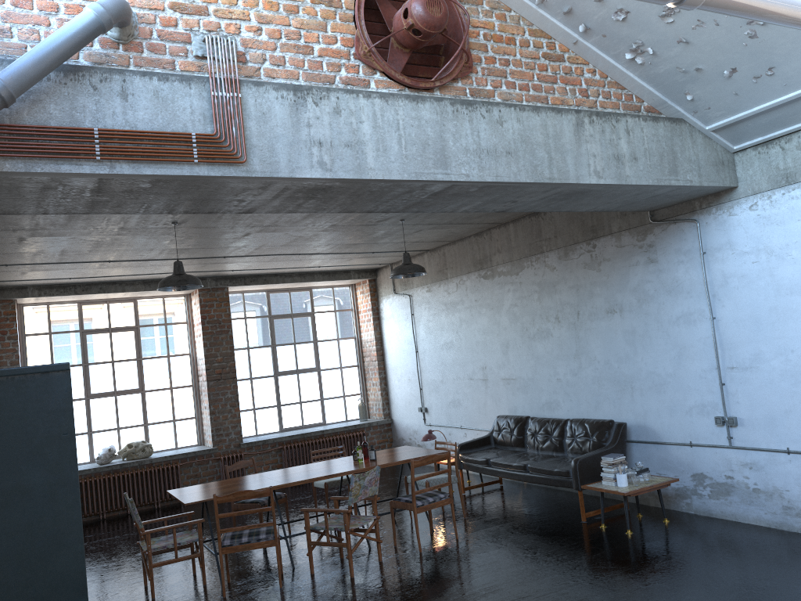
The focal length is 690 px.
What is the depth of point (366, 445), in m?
8.46
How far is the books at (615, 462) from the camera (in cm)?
767.5
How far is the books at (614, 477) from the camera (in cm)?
765.4
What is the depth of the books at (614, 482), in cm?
765.0
